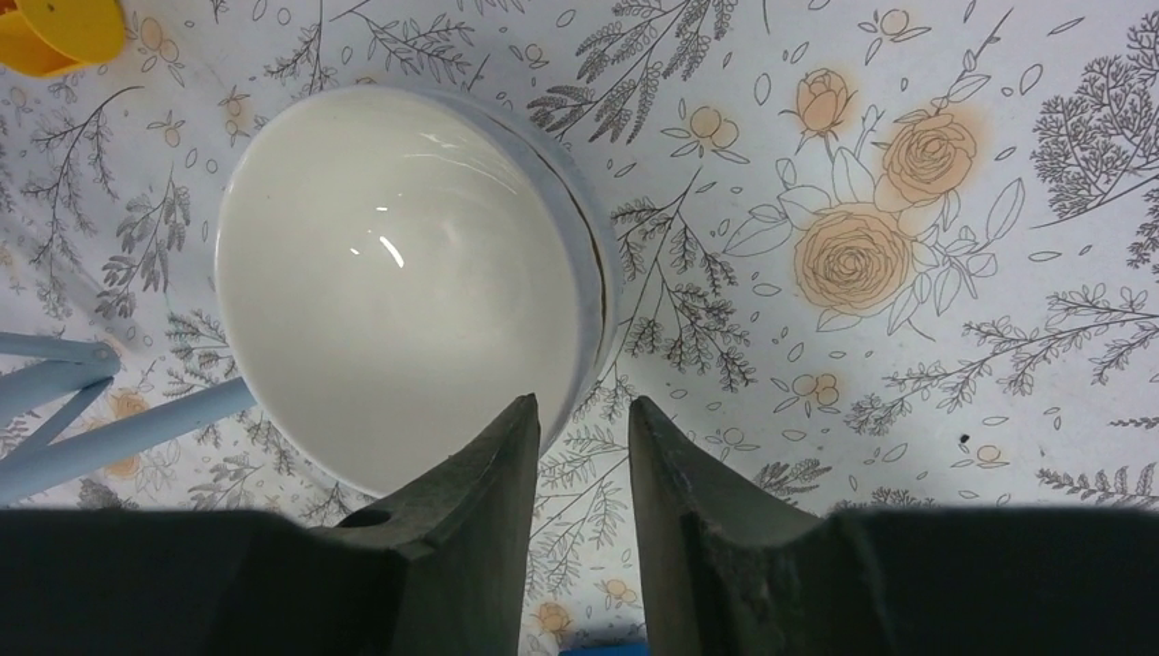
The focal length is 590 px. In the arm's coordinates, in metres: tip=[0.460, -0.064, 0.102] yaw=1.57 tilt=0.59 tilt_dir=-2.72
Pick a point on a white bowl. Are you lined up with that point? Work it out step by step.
White bowl: pixel (420, 283)
Going straight down, the gripper lands at: (648, 302)
Gap right in the image ~ -0.075 m
Gap up in the image ~ 0.015 m
Image right, in the arm's axes = (cos(yaw), sin(yaw)) = (cos(1.57), sin(1.57)) = (0.001, 1.000)
Image up, in the arm's axes = (-sin(yaw), cos(yaw)) = (-1.000, 0.001)
Move = gap right * image right + gap up * image up = -0.075 * (0.001, 1.000) + 0.015 * (-1.000, 0.001) = (-0.015, -0.075) m
Goal = tip + move = (0.460, -0.064) + (-0.015, -0.075) = (0.445, -0.139) m
Length of the move = sqrt((-0.015)**2 + (-0.075)**2) = 0.076 m
Lined up (within 0.02 m)? 0.076 >= 0.02, so no
